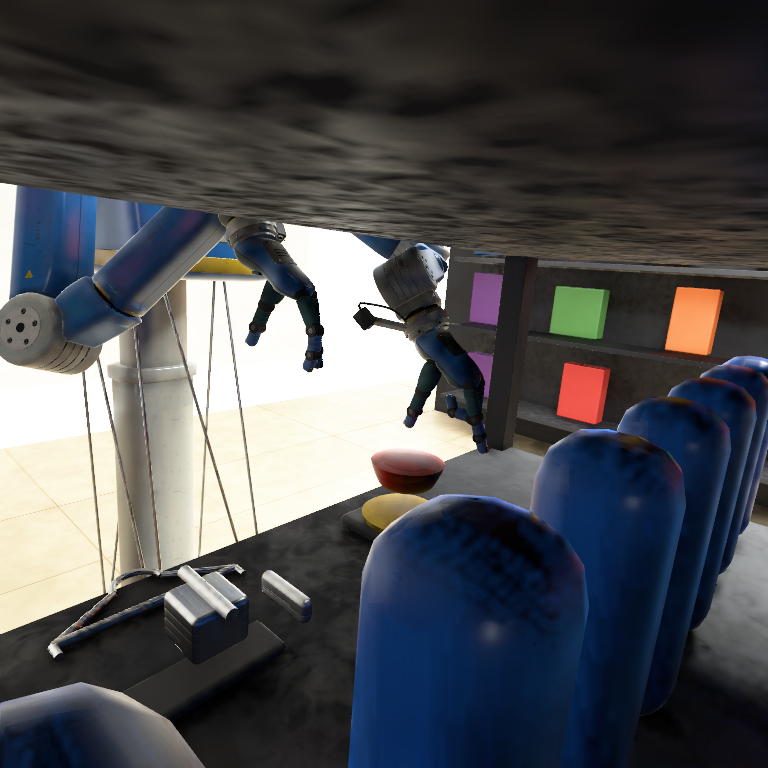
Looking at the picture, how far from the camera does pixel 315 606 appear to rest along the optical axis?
0.557m

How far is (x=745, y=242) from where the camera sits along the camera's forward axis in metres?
0.441

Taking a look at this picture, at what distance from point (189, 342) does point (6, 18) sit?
577.8 cm

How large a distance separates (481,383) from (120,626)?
0.483 metres

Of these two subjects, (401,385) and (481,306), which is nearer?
(481,306)

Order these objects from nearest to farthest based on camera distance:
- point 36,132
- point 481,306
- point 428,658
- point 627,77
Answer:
1. point 627,77
2. point 428,658
3. point 36,132
4. point 481,306

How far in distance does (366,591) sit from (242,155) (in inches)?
7.62

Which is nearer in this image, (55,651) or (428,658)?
(428,658)

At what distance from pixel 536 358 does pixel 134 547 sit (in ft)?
10.703

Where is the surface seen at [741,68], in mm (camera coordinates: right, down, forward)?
(73, -65, 105)

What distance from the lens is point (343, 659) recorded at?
48.5 cm

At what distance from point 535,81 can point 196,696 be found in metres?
0.483

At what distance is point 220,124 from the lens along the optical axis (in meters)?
0.180

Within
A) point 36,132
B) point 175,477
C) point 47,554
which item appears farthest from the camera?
point 47,554

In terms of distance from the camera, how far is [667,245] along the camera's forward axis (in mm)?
528

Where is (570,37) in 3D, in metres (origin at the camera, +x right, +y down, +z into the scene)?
(0.035, -0.066, 0.097)

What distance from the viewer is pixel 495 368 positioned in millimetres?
1088

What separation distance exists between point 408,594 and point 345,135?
0.160 metres

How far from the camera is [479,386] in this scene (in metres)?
0.662

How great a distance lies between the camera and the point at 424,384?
683 millimetres

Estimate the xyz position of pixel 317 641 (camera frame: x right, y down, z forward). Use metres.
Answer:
(-0.066, 0.256, 0.505)

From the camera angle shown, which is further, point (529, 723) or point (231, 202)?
point (231, 202)

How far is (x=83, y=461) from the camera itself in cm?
300.3
